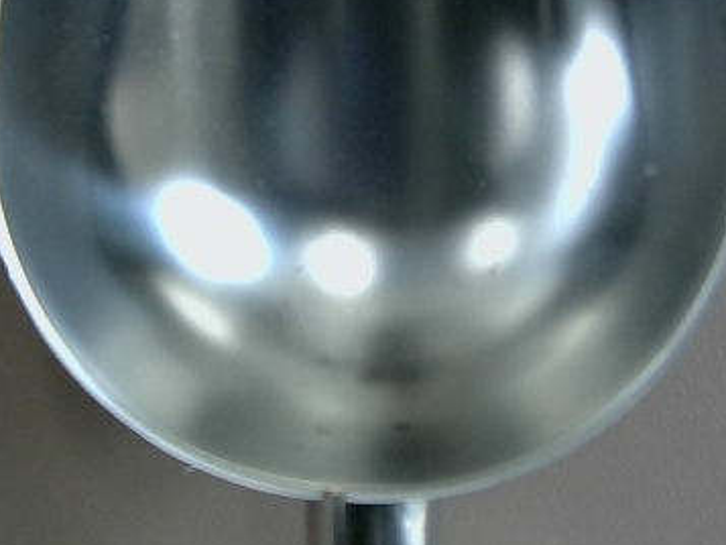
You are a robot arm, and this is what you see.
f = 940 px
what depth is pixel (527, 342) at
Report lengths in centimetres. 13.5
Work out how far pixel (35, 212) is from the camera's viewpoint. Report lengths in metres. 0.128
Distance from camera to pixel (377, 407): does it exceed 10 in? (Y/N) N
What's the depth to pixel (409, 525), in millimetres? 161
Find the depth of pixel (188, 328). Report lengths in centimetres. 13.3
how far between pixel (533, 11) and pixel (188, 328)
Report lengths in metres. 0.066
